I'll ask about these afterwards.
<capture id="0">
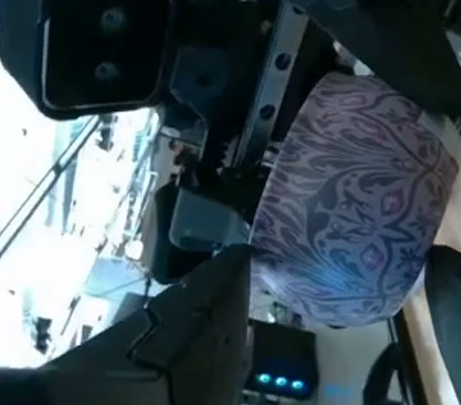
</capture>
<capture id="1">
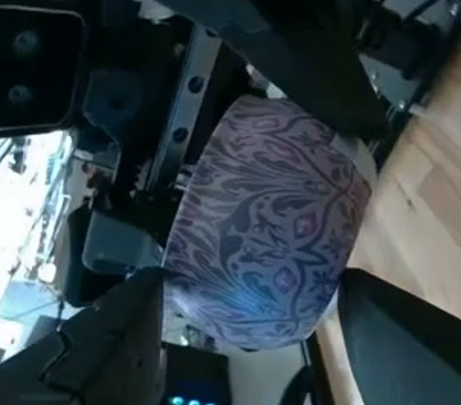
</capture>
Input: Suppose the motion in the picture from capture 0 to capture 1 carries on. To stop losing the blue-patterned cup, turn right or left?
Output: left
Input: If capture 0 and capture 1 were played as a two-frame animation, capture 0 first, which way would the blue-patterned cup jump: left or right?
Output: left
